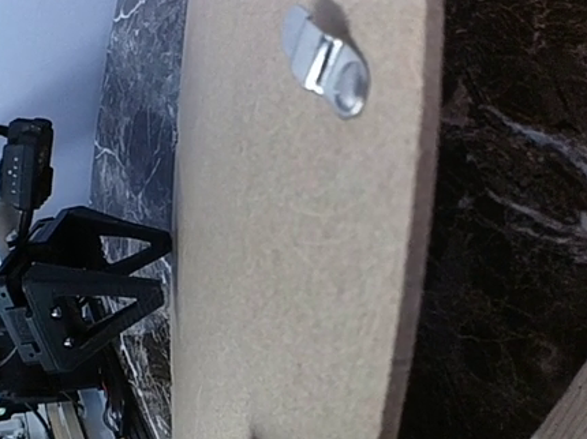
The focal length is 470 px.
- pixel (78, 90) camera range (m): 0.558
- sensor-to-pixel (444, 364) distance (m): 0.143
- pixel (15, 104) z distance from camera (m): 0.527
